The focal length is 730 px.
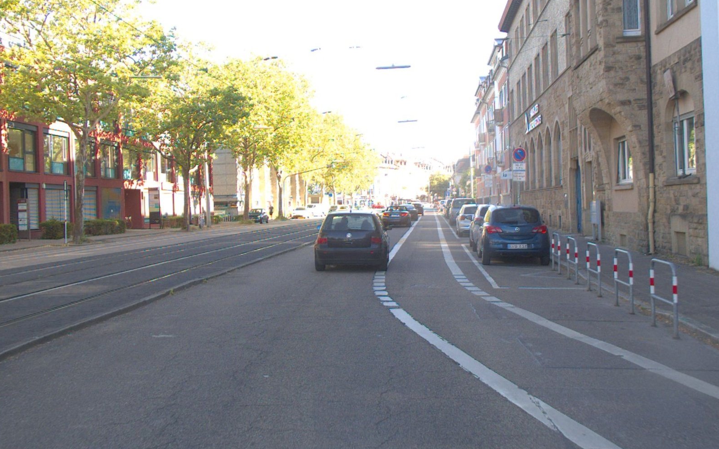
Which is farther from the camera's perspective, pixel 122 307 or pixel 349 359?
pixel 122 307

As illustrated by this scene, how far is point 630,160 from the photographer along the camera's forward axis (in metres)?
21.6

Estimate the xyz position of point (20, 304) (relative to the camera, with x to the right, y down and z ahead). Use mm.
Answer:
(-5113, 1147, 11108)

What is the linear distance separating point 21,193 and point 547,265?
111ft

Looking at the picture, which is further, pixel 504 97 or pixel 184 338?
pixel 504 97

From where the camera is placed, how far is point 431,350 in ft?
25.5

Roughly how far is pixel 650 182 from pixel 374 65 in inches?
741

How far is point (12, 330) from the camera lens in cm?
872

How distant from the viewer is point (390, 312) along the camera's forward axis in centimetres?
1037

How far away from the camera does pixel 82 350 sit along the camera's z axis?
776 cm

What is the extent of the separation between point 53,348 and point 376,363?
357 cm

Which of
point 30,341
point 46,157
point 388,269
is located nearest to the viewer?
point 30,341

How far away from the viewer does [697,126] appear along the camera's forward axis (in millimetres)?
15639

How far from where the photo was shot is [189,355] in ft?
24.7

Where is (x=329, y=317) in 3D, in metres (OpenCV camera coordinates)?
(-0.40, 1.20, 9.90)

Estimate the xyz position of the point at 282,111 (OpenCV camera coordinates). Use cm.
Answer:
(-725, -1014, 6858)

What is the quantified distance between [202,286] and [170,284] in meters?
0.63

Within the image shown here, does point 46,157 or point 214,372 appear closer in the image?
point 214,372

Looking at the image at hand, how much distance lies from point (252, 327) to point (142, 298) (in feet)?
9.96

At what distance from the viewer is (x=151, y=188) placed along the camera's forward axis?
58.0m

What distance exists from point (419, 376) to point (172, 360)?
2.51 m

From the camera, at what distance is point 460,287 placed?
13.5m

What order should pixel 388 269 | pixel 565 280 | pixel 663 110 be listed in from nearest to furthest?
pixel 565 280, pixel 388 269, pixel 663 110
